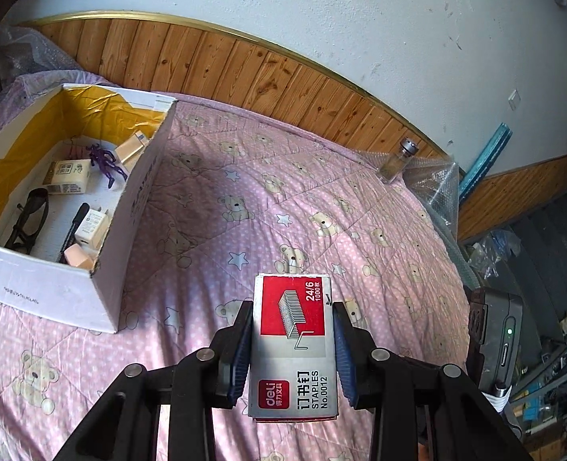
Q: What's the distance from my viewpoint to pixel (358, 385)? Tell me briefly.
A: Close to 6 cm.
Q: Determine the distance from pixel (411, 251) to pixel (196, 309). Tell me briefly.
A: Looks like 54 cm.
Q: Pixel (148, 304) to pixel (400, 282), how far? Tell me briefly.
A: Roughly 46 cm in a straight line.
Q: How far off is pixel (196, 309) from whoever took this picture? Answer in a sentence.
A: The camera is 25 cm from pixel (196, 309).
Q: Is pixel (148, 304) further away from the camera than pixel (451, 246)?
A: no
